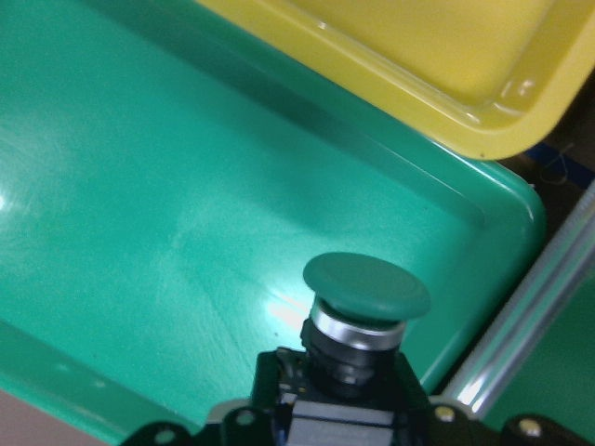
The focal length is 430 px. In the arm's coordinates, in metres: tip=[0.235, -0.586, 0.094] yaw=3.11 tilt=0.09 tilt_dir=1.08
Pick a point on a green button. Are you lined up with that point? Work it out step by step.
Green button: pixel (368, 285)
Where the gripper would land: (331, 378)
Error right in the image ~ 0.013 m
Error up in the image ~ 0.039 m
Image right, in the arm's axes = (cos(yaw), sin(yaw)) = (cos(3.11), sin(3.11)) = (-1.000, 0.032)
Image up, in the arm's axes = (-sin(yaw), cos(yaw)) = (-0.032, -1.000)
Move = error right * image right + error up * image up = 0.013 * (-1.000, 0.032) + 0.039 * (-0.032, -1.000) = (-0.014, -0.039) m
New position = tip + move = (0.235, -0.586) + (-0.014, -0.039) = (0.221, -0.625) m
Distance to move = sqrt((-0.014)**2 + (-0.039)**2) = 0.041 m
Lined up (within 0.02 m)? 0.041 >= 0.02, so no
